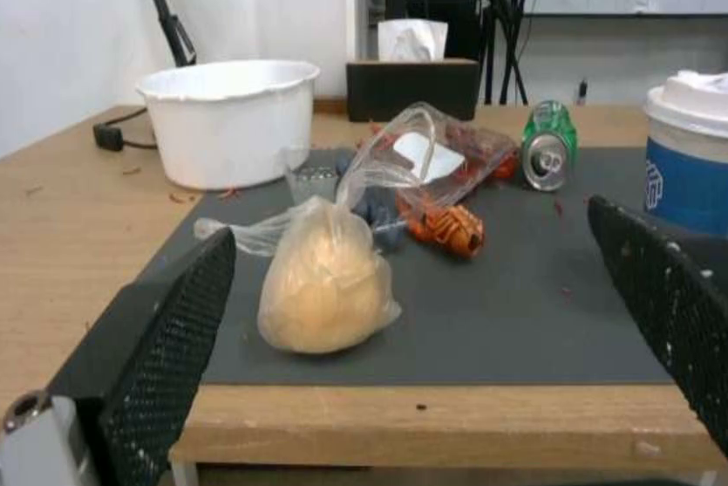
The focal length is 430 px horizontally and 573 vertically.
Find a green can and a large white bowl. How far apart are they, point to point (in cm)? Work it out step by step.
Green can: pixel (549, 135), depth ≈ 48.4 cm
Large white bowl: pixel (224, 118), depth ≈ 46.9 cm
Gap across the image ≈ 36.6 cm
Depth gap = 48.4 − 46.9 = 1.5 cm
Straight-line distance = √(gap across the image² + depth gap²) = √(36.6² + 1.5²) = 36.6 cm
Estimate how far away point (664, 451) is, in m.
0.232
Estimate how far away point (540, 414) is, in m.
0.243
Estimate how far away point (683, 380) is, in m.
0.085
